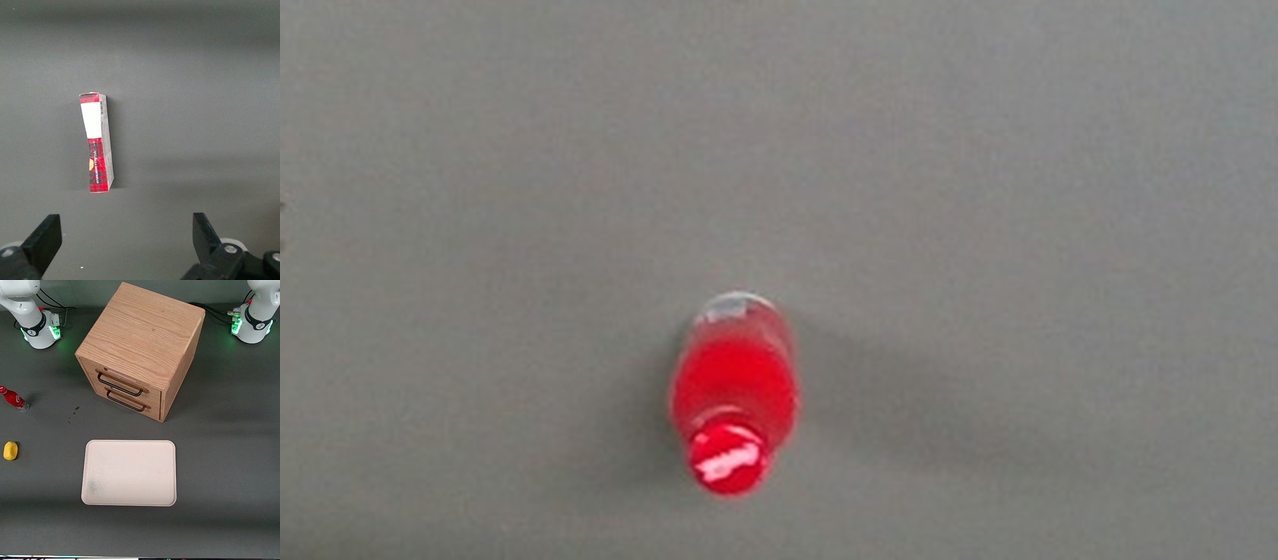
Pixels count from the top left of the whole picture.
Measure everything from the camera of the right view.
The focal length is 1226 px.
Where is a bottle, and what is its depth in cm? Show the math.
Position in the image: (734, 391)
Edge pixels: (671, 394), (798, 394)
Size in pixels = 798 - 671 = 127 px
Physical size: about 4.9 cm
Distance from the camera = focal length * physical size / size in pixels = 1226 * 4.9 / 127 = 47.3 cm
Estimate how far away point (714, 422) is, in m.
0.423
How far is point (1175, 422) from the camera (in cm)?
60.7
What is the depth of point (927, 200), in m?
0.588
